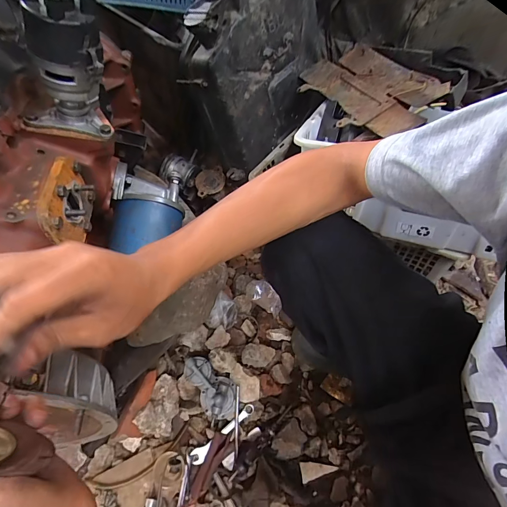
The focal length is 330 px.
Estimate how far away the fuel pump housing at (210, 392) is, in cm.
67.1
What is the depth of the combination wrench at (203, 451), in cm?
64.4
